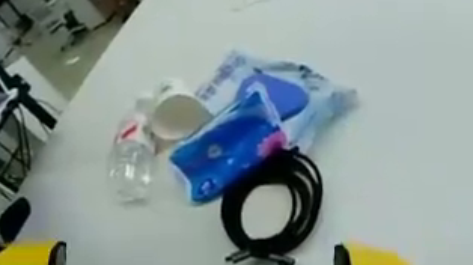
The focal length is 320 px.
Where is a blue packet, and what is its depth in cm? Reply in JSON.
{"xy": [253, 121], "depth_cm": 35.5}
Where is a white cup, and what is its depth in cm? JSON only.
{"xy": [178, 110], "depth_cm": 43.5}
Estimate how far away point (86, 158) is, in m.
0.567
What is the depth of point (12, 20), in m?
5.052
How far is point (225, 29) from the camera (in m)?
0.620
